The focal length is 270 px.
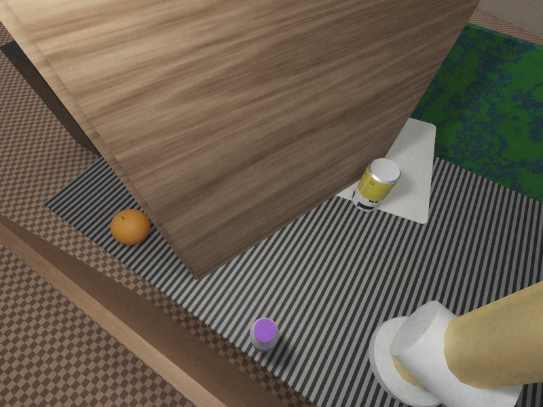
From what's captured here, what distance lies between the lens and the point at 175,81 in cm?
20.5

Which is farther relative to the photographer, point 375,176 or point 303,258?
point 303,258

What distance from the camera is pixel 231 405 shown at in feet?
1.233

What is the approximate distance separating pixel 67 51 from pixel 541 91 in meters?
1.076

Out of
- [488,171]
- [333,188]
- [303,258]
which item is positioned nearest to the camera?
[303,258]

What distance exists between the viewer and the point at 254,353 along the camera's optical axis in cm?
48.6

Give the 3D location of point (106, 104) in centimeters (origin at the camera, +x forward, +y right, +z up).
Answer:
(18.8, -11.4, 6.8)

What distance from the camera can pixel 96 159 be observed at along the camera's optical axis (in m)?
1.698

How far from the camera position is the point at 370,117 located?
453mm

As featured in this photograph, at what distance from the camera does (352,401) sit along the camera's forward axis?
17.97 inches

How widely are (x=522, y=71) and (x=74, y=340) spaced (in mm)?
1877

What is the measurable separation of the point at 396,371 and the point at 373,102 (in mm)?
436

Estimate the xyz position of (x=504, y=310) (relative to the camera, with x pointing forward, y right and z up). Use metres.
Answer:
(0.279, 0.238, -0.109)

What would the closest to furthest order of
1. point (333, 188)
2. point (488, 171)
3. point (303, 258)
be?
point (303, 258) < point (333, 188) < point (488, 171)

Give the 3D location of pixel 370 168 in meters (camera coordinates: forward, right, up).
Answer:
(0.553, 0.201, 0.071)

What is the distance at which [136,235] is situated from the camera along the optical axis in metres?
0.540

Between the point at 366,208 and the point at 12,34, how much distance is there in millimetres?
608

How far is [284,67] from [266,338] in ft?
1.092

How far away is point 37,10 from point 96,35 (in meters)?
0.026

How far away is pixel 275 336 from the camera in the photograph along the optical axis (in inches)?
15.72

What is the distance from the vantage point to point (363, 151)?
1.813 feet

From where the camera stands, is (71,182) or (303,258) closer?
(303,258)

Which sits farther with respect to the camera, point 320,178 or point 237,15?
point 320,178
